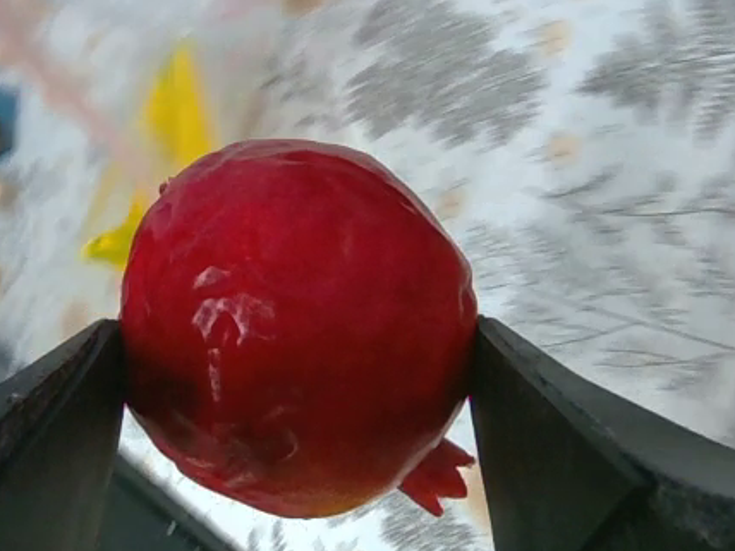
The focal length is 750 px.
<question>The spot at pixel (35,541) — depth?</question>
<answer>0.091m</answer>
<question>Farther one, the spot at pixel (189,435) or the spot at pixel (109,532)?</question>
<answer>The spot at pixel (109,532)</answer>
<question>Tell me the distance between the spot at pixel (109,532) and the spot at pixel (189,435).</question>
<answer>0.426m</answer>
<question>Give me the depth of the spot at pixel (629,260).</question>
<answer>0.337m</answer>
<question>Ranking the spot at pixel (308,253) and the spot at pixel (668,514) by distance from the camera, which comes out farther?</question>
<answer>The spot at pixel (308,253)</answer>
